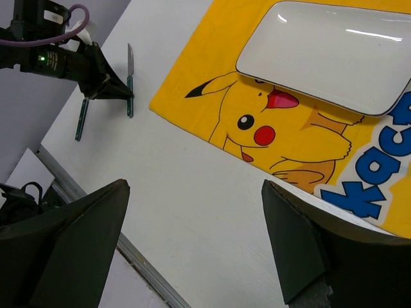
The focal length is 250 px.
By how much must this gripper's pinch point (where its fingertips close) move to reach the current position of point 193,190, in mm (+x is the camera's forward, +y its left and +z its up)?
(295, 15, -41)

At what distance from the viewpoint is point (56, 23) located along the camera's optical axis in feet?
1.378

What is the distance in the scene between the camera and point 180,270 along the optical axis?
16.14 inches

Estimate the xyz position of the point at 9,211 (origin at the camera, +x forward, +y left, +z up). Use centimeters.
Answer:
(44.4, 35.1, -9.6)

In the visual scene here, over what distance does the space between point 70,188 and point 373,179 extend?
23.95 inches

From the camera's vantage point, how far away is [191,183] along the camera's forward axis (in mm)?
449

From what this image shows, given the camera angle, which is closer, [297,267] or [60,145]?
[297,267]

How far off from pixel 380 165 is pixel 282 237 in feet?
0.952

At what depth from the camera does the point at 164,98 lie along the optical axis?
54.1 cm

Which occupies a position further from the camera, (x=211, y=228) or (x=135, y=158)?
(x=135, y=158)

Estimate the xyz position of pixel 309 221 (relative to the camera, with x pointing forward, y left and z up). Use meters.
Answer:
(0.086, -0.036, -0.022)

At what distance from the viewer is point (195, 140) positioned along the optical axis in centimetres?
47.3

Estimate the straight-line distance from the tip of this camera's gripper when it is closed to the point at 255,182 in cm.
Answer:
26.2

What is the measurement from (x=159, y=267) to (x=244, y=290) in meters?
0.152

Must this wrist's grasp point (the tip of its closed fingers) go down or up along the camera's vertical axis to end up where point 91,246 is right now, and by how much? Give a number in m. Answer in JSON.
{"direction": "down", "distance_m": 0.019}

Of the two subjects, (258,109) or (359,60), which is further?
(258,109)

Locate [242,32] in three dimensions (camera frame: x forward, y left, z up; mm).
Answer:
(498, -72, 249)

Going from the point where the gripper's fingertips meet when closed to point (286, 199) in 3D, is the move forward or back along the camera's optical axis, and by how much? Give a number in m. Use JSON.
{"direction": "back", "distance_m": 0.039}

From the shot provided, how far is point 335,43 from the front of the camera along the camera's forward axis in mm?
389

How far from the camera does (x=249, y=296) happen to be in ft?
1.156

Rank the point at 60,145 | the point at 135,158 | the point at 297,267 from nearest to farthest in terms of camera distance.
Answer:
the point at 297,267
the point at 135,158
the point at 60,145

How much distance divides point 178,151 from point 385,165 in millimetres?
328

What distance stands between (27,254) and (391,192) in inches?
14.73

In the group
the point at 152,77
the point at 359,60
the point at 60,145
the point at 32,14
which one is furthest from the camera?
the point at 60,145

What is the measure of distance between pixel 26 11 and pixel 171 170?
0.346 m

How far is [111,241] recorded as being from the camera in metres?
0.123

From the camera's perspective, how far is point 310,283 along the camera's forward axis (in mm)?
84
